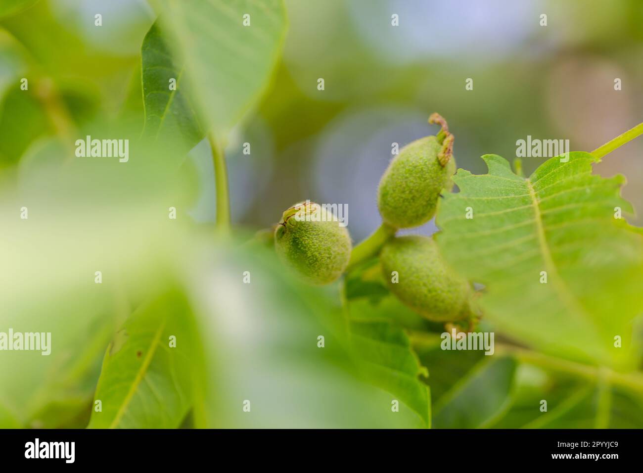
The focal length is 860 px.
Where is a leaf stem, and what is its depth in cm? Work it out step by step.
Pixel: (220, 186)
Endpoints: (212, 133), (225, 233)
Apparent span = √((225 - 212)² + (233 - 133)²) = 101 px
Real span ≈ 2.5 cm
Depth = focal length · real span / apparent span = 860 · 2.5 / 101 = 21.3 cm
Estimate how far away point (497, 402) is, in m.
0.25
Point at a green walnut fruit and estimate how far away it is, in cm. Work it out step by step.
Pixel: (417, 179)
Endpoints: (391, 226), (445, 121)
Apparent span = √((445 - 391)² + (226 - 121)²) = 118 px
Real span ≈ 3.0 cm
Depth = focal length · real span / apparent span = 860 · 3.0 / 118 = 21.9 cm
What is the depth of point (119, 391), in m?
0.21
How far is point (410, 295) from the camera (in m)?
0.22
